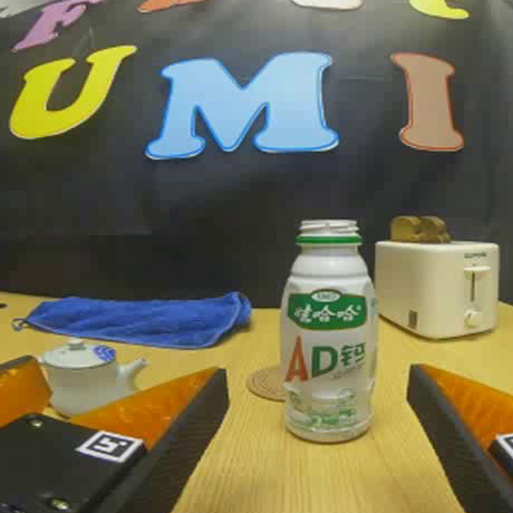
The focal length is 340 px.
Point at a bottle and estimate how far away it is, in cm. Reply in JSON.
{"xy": [326, 306], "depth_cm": 20.3}
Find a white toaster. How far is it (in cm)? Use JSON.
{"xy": [435, 278], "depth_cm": 42.4}
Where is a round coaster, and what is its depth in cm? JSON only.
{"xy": [267, 384], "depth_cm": 31.1}
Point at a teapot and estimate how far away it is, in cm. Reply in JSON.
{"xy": [88, 381], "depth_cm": 19.1}
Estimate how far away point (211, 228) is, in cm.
60.8
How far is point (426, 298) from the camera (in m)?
0.432
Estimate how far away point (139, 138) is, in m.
0.574
